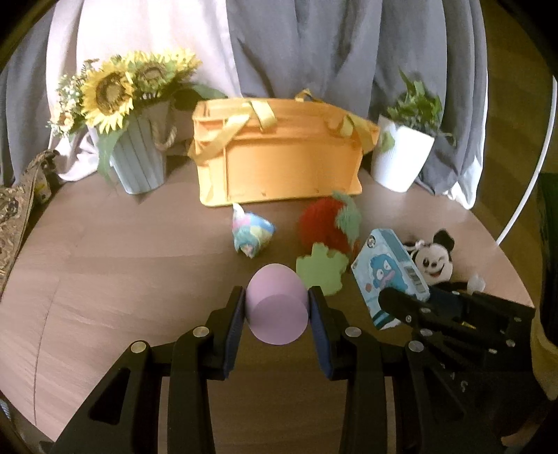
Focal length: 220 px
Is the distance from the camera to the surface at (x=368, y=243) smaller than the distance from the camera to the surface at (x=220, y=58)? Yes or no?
Yes
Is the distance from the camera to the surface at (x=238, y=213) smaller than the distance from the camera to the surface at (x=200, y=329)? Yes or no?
No
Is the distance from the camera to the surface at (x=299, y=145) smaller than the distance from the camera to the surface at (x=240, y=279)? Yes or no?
No
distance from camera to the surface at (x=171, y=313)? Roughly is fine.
Looks like 0.19 metres.
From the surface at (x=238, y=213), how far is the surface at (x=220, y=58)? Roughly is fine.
I get 0.35 metres.
